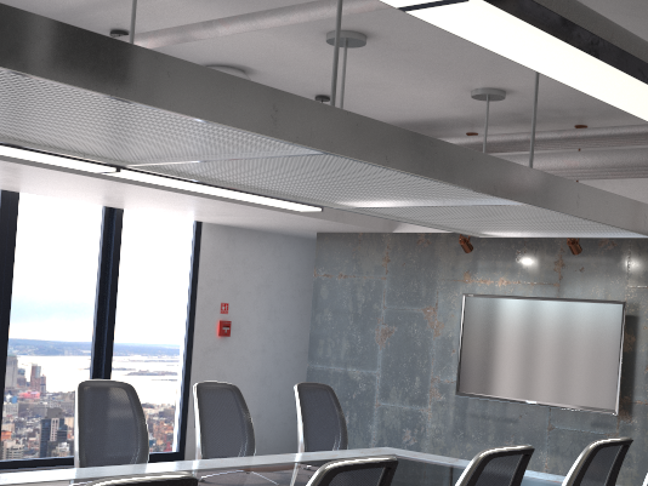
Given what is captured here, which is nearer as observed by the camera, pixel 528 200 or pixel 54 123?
pixel 54 123

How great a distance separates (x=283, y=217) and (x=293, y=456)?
377cm

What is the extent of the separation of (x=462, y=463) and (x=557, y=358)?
2.72 m

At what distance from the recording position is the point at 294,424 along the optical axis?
1247cm

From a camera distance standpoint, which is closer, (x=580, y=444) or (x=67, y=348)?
(x=580, y=444)

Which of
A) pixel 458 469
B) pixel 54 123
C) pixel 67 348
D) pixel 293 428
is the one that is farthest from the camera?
pixel 293 428

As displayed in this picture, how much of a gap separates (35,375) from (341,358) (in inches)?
121

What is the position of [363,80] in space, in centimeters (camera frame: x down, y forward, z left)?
(-116, 781, -28)

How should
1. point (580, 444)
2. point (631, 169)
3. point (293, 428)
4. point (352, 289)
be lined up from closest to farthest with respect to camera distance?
point (631, 169) → point (580, 444) → point (352, 289) → point (293, 428)

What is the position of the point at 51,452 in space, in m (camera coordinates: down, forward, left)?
(1.98, 10.03, 2.56)

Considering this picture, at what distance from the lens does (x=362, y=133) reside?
4599 millimetres

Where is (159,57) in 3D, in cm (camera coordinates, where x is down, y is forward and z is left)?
(-64, 375, 57)

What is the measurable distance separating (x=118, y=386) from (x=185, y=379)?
492cm

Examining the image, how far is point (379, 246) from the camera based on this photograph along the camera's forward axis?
10877 mm

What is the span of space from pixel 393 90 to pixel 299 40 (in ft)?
4.58

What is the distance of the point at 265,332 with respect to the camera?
476 inches

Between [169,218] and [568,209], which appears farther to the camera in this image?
[169,218]

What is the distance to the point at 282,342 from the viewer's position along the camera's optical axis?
1230cm

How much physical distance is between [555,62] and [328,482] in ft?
4.95

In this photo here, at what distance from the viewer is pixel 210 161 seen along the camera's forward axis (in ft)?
16.7

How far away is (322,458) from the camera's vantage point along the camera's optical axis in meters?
6.61

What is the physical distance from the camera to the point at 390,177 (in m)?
5.18

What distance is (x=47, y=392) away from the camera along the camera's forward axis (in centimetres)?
1000
